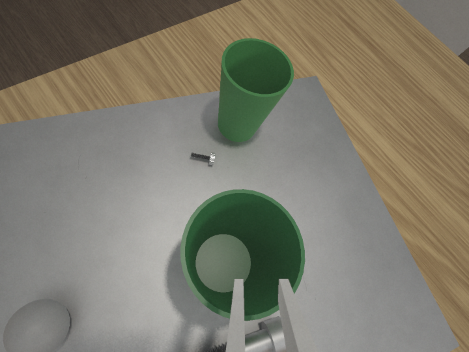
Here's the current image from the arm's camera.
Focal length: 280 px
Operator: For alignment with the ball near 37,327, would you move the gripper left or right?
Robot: It's left for the ball near 37,327.
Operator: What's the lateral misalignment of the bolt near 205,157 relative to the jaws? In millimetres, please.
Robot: Something like 49 millimetres to the left.
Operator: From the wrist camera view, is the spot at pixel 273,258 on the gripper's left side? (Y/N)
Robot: N
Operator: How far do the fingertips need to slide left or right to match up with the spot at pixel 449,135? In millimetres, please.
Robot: Maybe 311 millimetres to the right.
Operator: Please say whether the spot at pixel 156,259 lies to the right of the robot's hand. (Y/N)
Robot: N
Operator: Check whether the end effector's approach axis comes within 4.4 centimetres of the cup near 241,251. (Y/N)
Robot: N
